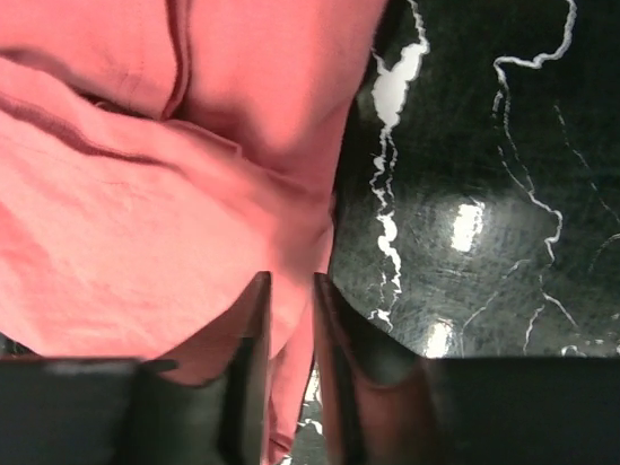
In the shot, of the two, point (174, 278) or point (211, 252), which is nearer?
point (211, 252)

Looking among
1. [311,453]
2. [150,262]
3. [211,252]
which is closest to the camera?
[211,252]

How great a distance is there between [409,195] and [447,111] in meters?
0.033

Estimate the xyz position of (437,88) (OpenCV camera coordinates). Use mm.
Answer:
(40, -45, 138)

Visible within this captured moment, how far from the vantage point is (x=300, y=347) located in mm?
218

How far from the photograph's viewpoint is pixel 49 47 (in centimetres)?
16.6

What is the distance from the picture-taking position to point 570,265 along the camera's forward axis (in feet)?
0.499

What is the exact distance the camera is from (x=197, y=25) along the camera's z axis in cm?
13.8

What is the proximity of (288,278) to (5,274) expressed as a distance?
183mm

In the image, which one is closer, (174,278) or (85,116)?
(85,116)

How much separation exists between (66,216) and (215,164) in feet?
0.344

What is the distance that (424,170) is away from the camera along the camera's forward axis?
0.506ft

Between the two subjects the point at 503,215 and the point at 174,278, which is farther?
the point at 174,278

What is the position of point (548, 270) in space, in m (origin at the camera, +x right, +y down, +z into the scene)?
(0.083, 0.013, 0.156)

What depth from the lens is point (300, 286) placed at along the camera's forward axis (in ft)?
0.584

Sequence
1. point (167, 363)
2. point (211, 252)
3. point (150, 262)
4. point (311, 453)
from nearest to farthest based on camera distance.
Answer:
point (167, 363) < point (211, 252) < point (150, 262) < point (311, 453)

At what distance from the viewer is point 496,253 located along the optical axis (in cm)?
16.0

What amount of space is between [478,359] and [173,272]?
0.188m

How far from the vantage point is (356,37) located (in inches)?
4.86

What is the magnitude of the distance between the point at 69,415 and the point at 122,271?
20.4 cm

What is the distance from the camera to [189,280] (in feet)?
0.674

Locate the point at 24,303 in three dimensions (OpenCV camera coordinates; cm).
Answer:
(-17.1, 4.2, 25.7)

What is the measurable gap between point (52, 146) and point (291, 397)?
175 mm
